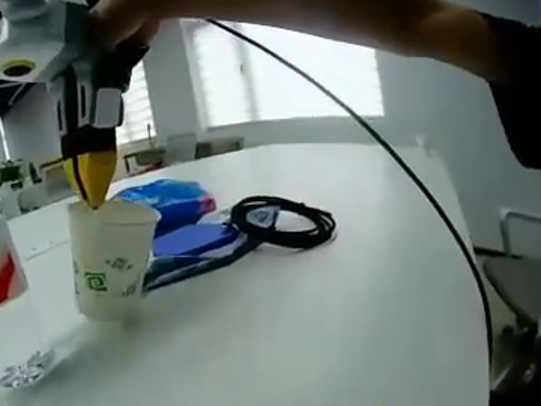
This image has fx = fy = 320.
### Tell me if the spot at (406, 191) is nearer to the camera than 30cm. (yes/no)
No

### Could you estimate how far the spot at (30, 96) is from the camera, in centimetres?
It's roughly 434.9cm from the lens.

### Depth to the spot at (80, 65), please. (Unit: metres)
It's 0.201m away.

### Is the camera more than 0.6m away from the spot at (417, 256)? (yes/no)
No

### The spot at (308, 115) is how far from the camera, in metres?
Roughly 2.493m from the viewpoint.

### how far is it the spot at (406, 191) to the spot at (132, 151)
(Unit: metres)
I get 3.497m.

